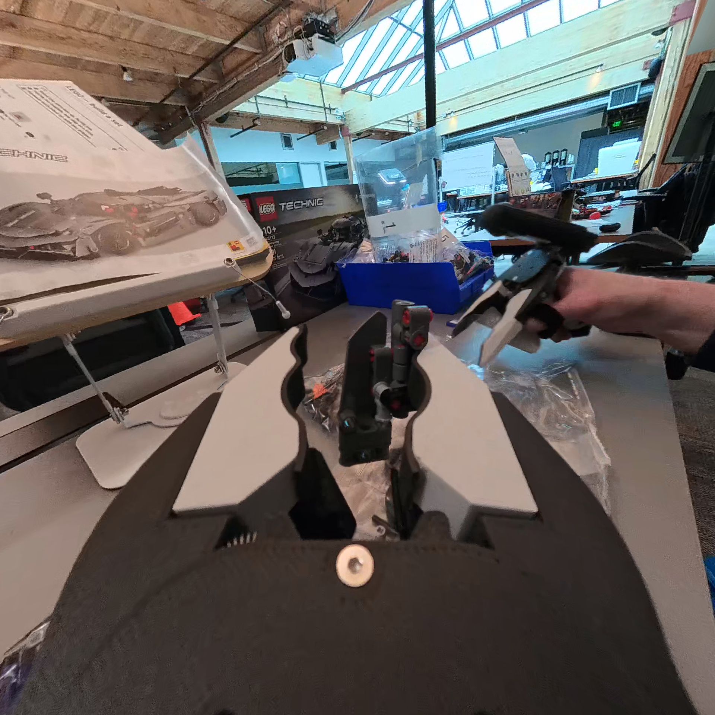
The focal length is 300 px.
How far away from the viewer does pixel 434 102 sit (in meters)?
1.349

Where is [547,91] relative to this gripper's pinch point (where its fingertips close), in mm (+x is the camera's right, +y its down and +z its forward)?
(3114, -4346, 4772)

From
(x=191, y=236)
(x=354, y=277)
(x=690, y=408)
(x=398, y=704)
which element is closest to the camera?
(x=398, y=704)

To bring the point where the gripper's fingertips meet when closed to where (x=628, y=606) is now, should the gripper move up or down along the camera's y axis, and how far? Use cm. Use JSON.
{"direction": "down", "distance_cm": 5.5}

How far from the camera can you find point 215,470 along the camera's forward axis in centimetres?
6.9

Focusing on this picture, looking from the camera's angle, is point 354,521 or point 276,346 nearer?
point 276,346

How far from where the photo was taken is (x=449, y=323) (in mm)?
536

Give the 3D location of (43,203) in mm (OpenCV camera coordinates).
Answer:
(-303, -148, 289)

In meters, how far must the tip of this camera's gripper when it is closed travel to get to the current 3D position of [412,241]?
0.496

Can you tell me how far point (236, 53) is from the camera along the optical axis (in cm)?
476.0

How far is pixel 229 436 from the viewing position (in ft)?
0.253

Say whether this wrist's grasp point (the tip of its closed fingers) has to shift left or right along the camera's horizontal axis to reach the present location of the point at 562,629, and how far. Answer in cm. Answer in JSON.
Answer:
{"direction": "right", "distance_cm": 2.9}

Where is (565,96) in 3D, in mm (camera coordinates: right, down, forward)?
(3379, -4239, 4874)

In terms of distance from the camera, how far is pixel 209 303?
1.249 feet

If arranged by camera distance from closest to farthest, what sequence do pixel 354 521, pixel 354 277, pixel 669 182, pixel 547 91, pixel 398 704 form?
pixel 398 704
pixel 354 521
pixel 354 277
pixel 669 182
pixel 547 91

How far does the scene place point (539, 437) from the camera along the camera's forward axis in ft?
0.252

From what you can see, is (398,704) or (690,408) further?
(690,408)

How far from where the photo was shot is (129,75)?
15.739ft

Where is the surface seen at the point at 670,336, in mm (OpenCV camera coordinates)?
(330, -22, 317)

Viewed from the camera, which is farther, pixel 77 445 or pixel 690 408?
pixel 690 408

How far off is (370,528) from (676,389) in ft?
6.090

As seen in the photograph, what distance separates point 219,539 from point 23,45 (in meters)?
6.534

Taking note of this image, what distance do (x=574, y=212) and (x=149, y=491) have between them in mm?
2430

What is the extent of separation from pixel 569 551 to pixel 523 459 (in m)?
0.020

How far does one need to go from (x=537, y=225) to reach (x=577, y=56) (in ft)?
22.704

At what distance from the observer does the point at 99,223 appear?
30.8 cm

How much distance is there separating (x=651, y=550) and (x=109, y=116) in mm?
726
